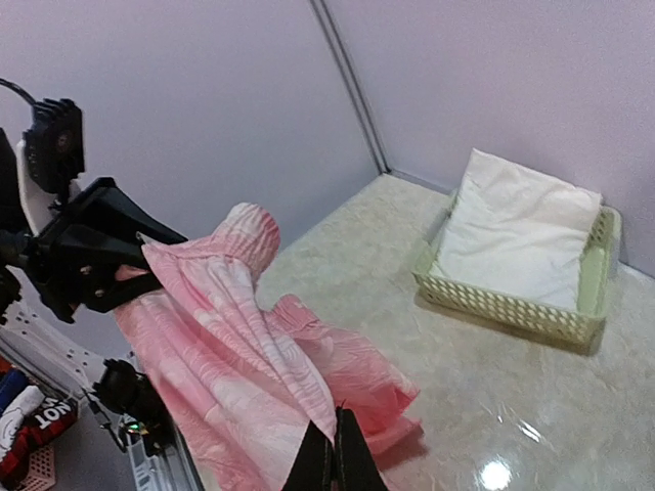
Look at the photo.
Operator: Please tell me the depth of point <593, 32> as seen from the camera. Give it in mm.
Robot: Roughly 281 mm.
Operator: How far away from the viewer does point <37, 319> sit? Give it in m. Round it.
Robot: Around 0.41 m.
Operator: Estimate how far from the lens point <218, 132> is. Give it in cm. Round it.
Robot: Estimated at 66 cm.
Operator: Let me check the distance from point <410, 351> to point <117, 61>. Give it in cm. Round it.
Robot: Around 71 cm.
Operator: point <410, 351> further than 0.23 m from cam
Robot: yes
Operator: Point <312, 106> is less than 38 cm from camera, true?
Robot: no
